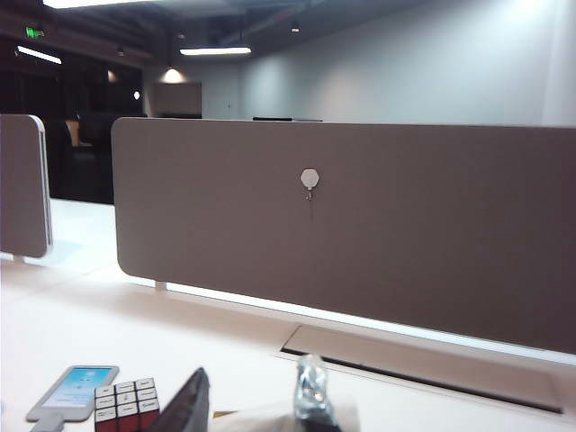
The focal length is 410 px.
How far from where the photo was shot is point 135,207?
0.81m

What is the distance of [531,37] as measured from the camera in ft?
8.89

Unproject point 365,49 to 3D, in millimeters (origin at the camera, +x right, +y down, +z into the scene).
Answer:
(666, -1511, 3768)

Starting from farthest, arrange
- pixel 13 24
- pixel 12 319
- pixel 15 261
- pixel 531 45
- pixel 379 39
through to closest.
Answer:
pixel 13 24, pixel 379 39, pixel 531 45, pixel 15 261, pixel 12 319

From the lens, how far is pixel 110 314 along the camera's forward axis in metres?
0.72

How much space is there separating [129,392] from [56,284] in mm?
540

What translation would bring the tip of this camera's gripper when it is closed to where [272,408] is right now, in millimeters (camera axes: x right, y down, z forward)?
(-9, 127, 252)

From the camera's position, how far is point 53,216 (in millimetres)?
1486

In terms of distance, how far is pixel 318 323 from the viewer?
71.7 centimetres

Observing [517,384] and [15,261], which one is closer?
[517,384]

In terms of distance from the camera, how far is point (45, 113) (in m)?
4.24

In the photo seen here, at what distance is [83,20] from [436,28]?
3.56m

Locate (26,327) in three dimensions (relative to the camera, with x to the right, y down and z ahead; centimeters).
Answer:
(-42.9, 18.1, 66.0)

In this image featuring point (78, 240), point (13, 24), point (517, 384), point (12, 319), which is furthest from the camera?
point (13, 24)

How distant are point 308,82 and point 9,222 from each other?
142.40 inches

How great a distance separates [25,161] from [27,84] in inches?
157.43

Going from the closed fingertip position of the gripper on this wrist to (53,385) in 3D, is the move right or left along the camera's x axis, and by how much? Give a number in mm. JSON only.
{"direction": "left", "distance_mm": 288}

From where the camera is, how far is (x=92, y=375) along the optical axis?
53.2 cm

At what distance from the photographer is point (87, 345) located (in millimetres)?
615

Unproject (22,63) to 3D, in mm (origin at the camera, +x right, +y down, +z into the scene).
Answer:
(-2662, -1490, 4033)

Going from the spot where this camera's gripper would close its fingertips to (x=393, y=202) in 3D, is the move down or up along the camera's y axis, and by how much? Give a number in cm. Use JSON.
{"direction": "up", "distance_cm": 5.7}

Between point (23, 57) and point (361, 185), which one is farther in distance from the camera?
point (23, 57)

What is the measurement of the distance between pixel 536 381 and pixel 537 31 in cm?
283.6

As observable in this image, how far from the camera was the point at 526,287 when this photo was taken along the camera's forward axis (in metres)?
0.60

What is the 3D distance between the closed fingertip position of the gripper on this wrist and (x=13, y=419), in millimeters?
499

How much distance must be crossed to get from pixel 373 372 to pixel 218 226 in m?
0.37

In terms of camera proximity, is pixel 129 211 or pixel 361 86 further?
pixel 361 86
